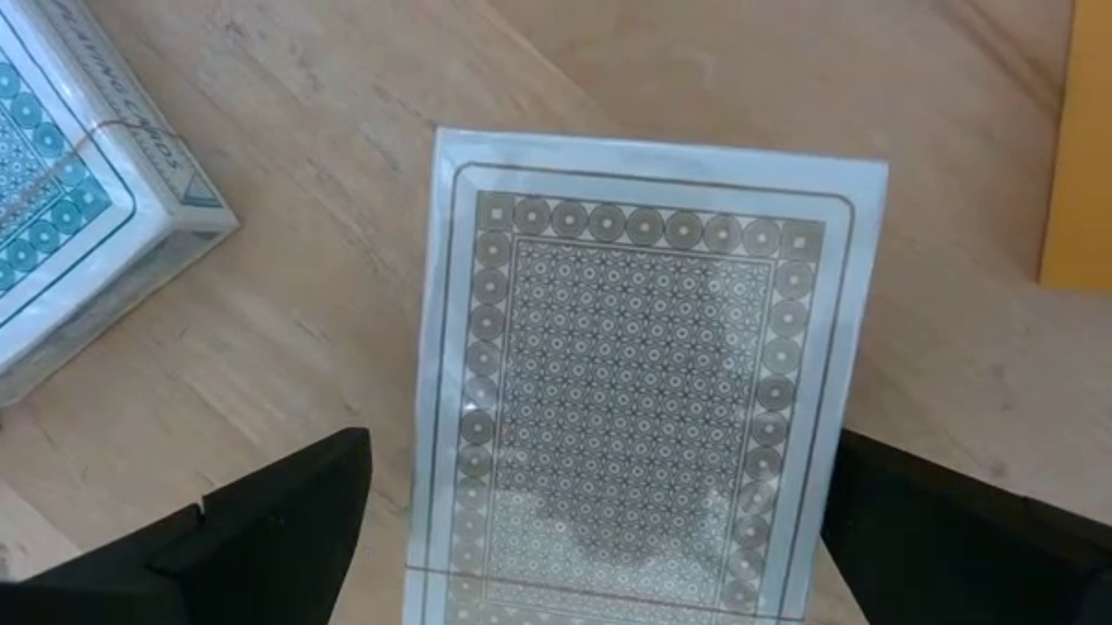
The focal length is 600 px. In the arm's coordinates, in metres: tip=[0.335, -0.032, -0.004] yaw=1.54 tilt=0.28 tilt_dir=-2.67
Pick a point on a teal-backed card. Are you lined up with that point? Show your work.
Teal-backed card: pixel (21, 204)
Spot straight below the gripper: (580, 443)
Offset right in the image ~ -0.090 m
Offset up in the image ~ 0.043 m
Image right, in the arm's axes = (cos(yaw), sin(yaw)) = (cos(1.54), sin(1.54)) = (0.031, 1.000)
Image up, in the arm's axes = (-sin(yaw), cos(yaw)) = (-1.000, 0.031)
Move = offset right * image right + offset up * image up = -0.090 * (0.031, 1.000) + 0.043 * (-1.000, 0.031) = (-0.046, -0.089) m
Goal = tip + move = (0.335, -0.032) + (-0.046, -0.089) = (0.289, -0.121) m
Length of the move = sqrt((-0.046)**2 + (-0.089)**2) = 0.100 m
Lined up (within 0.02 m)? 0.100 >= 0.02, so no
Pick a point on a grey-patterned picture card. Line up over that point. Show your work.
Grey-patterned picture card: pixel (631, 387)
Spot straight below the gripper: (580, 443)
Offset right in the image ~ 0.009 m
Offset up in the image ~ 0.014 m
Image right, in the arm's axes = (cos(yaw), sin(yaw)) = (cos(1.54), sin(1.54)) = (0.031, 1.000)
Image up, in the arm's axes = (-sin(yaw), cos(yaw)) = (-1.000, 0.031)
Move = offset right * image right + offset up * image up = 0.009 * (0.031, 1.000) + 0.014 * (-1.000, 0.031) = (-0.014, 0.009) m
Goal = tip + move = (0.335, -0.032) + (-0.014, 0.009) = (0.321, -0.023) m
Length of the move = sqrt((-0.014)**2 + 0.009**2) = 0.017 m
Lined up to begin with (within 0.02 m)? 0.017 < 0.02, so yes
